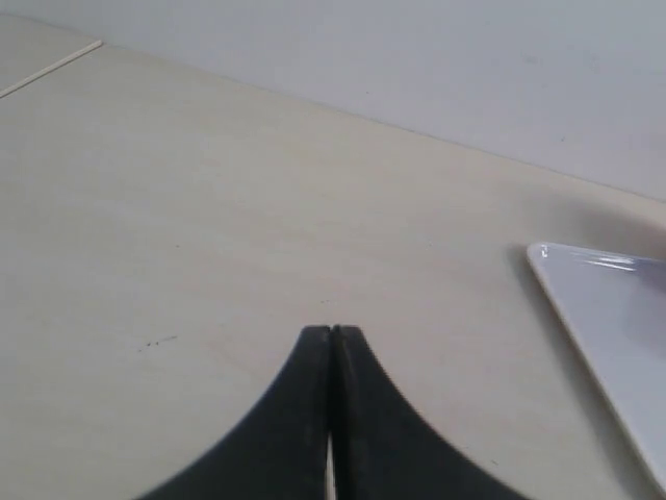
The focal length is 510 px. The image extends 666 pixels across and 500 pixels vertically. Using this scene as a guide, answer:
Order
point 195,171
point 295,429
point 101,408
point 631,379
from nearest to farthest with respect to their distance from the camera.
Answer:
point 295,429, point 101,408, point 631,379, point 195,171

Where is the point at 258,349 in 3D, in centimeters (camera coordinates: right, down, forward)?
(-4.9, 8.2, 34.2)

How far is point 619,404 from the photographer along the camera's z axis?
1.257 feet

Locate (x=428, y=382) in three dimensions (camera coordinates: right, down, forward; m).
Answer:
(0.067, 0.108, 0.357)

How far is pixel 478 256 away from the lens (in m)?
0.502

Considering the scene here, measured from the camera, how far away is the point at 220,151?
0.540 metres

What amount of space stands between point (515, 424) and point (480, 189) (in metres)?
0.332

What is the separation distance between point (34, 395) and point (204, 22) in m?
0.526

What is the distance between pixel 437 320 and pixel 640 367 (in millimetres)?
174

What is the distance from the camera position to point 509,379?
0.378 metres

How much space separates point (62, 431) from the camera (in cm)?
26.8

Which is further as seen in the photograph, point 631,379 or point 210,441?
point 631,379

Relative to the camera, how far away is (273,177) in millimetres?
526

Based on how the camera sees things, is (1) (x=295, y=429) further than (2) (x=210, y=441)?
No

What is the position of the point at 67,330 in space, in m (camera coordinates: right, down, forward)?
(-0.162, 0.063, 0.315)

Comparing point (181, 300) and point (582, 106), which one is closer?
point (181, 300)

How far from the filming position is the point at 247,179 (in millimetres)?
508

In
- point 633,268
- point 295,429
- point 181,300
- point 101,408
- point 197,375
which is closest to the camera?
point 295,429

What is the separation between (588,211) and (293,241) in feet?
1.322

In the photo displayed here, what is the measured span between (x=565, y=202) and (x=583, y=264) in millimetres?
140

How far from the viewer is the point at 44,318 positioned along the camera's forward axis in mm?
319

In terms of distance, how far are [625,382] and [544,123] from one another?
387 mm

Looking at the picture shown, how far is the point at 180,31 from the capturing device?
26.60 inches
